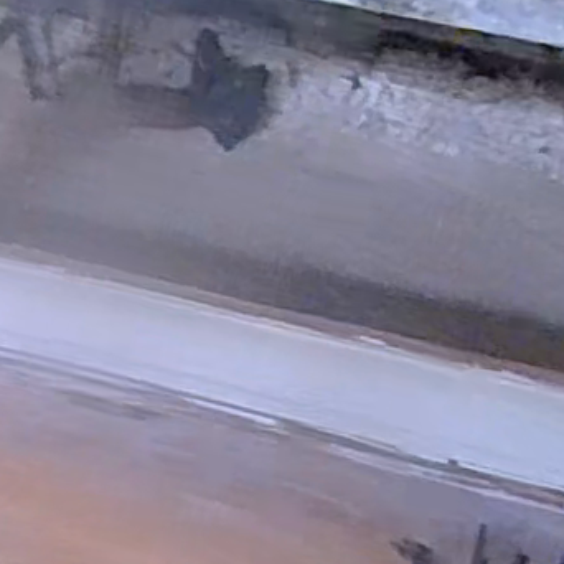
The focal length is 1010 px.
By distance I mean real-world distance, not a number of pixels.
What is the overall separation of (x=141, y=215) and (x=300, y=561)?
2.086m

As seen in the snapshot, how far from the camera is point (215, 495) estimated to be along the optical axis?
31.34 inches

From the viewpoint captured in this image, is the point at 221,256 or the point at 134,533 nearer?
the point at 134,533

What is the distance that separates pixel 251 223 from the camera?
2846 mm

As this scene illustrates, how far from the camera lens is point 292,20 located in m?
2.705

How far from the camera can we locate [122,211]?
2.784m

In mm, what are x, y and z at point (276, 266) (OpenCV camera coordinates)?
(-15, -44, 2916)

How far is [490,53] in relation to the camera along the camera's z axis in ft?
8.872

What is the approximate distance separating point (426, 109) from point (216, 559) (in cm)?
213.7

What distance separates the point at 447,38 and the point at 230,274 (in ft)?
2.889

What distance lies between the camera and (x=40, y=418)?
2.760 ft

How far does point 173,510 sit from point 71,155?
2115 mm

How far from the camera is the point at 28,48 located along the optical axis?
265.6 cm

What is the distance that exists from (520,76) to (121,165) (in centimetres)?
110.5

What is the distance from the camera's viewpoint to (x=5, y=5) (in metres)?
2.566

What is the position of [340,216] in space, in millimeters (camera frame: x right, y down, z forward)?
(166, -181, 2847)

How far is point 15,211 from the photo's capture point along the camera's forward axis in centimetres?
279.5

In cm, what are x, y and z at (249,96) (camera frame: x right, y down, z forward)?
(-8.4, -49.6, 274.4)

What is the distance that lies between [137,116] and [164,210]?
269 millimetres
